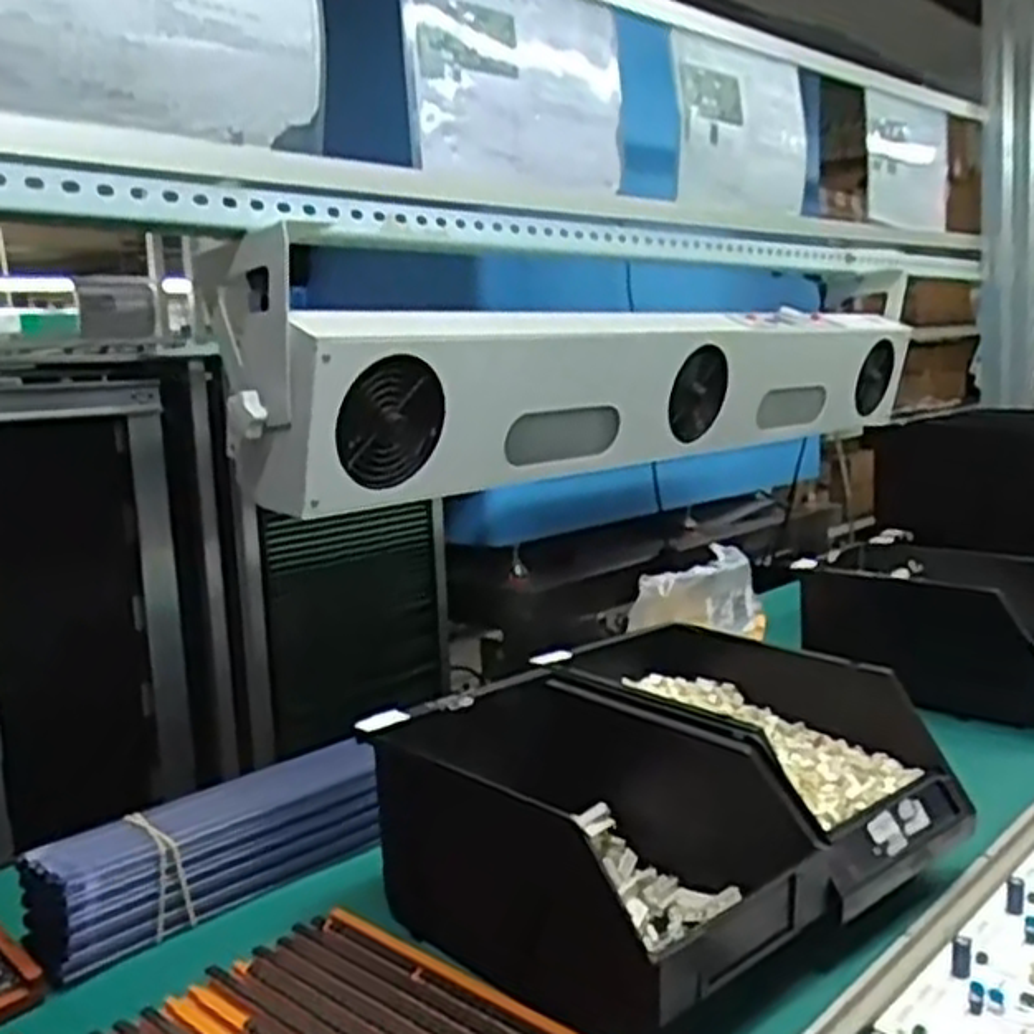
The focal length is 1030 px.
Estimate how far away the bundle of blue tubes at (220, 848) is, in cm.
62.6
